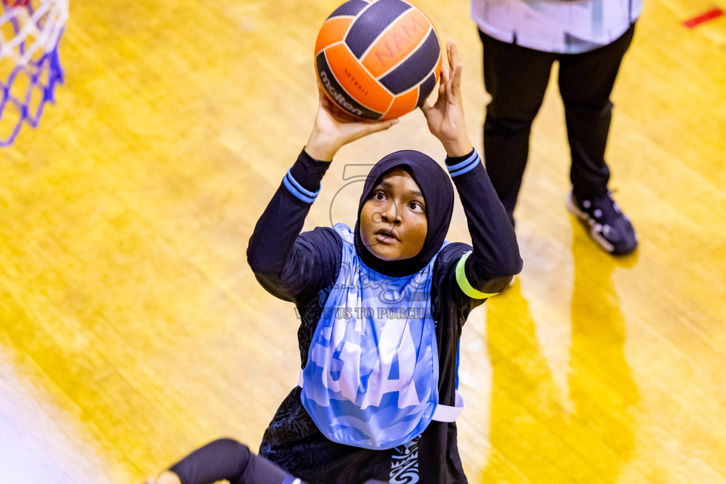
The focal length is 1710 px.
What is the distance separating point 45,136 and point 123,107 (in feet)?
1.28

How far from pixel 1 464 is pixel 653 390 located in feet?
6.53

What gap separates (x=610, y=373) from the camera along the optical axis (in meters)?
5.37

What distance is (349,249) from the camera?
12.0 ft

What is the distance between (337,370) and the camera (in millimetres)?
3518

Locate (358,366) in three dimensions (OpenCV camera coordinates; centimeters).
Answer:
(-1, 26, 350)

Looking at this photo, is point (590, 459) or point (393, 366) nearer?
point (393, 366)

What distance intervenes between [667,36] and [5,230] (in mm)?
3257

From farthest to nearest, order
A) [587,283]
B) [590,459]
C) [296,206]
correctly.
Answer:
[587,283] → [590,459] → [296,206]

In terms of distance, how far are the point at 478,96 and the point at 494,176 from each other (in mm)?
1615

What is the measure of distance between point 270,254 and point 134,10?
15.0 feet

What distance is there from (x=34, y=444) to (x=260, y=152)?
1978 mm

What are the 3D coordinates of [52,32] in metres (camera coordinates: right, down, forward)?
(-0.84, -0.57, 4.63)

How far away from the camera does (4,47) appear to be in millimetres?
4348

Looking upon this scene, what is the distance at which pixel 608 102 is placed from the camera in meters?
5.51

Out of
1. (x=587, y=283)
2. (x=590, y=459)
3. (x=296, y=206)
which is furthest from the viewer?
(x=587, y=283)

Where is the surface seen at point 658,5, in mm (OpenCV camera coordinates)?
(1371, -1097, 7919)

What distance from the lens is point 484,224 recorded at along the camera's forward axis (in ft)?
11.0

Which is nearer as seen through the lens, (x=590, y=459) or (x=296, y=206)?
(x=296, y=206)

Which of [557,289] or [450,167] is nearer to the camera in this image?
[450,167]

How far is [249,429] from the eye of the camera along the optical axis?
195 inches

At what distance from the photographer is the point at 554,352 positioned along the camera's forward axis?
17.9ft

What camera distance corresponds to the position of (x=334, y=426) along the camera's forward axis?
3649 mm
